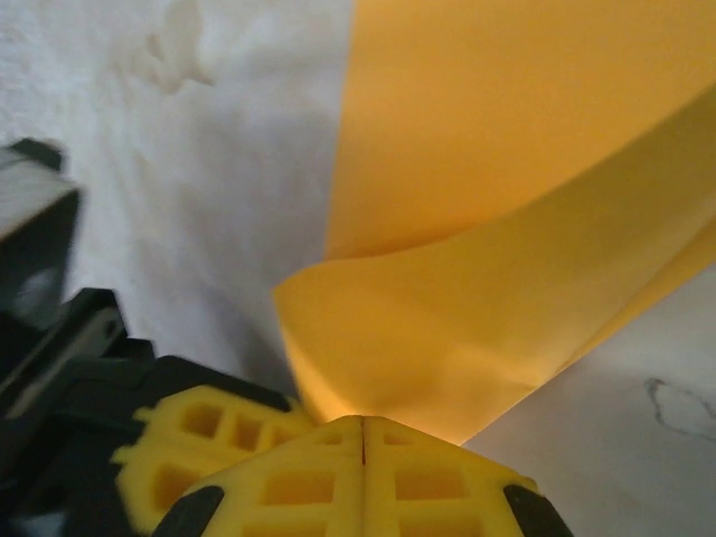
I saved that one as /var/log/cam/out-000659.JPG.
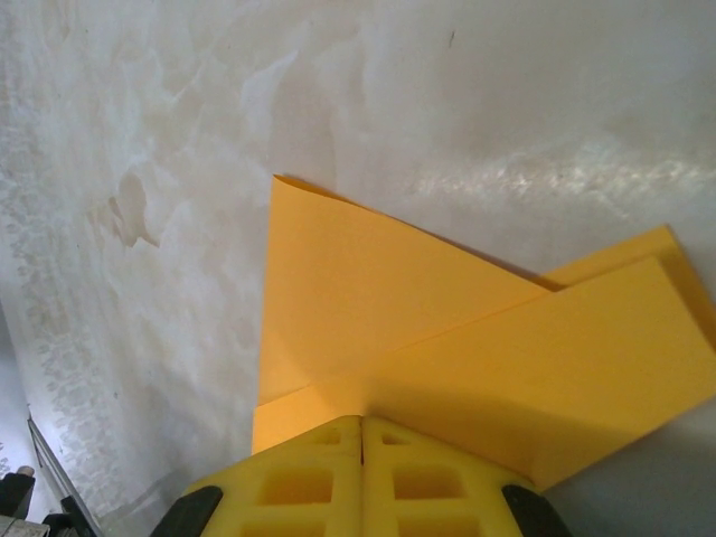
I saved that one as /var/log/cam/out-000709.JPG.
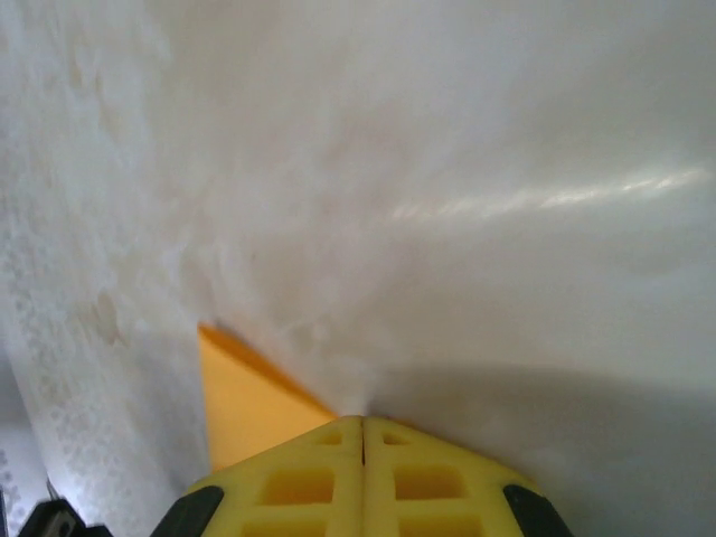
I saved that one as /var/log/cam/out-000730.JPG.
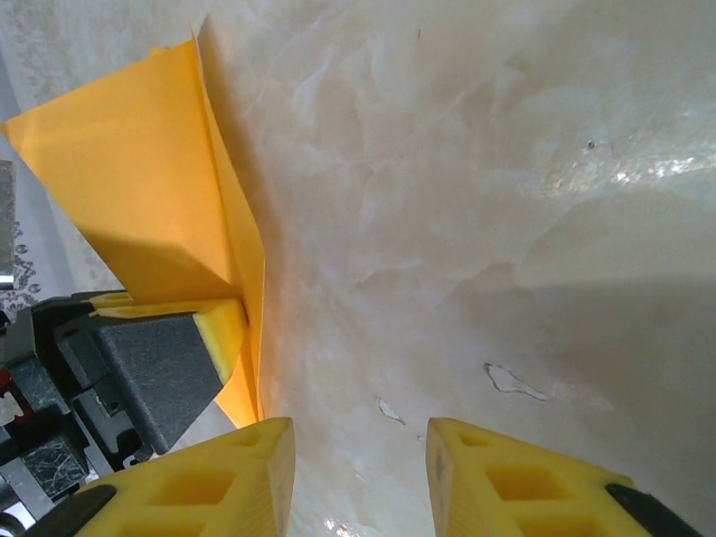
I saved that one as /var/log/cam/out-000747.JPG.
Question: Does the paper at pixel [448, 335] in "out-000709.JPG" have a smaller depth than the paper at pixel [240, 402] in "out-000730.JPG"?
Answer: Yes

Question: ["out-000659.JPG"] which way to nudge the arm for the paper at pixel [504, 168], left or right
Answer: Right

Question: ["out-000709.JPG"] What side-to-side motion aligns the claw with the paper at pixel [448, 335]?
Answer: Right 1.4 centimeters

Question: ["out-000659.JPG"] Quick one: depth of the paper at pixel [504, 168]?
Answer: 7.5 centimeters

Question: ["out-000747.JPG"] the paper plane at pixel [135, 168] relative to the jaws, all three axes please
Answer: Left 8.9 centimeters, up 3.5 centimeters, forward 10.6 centimeters

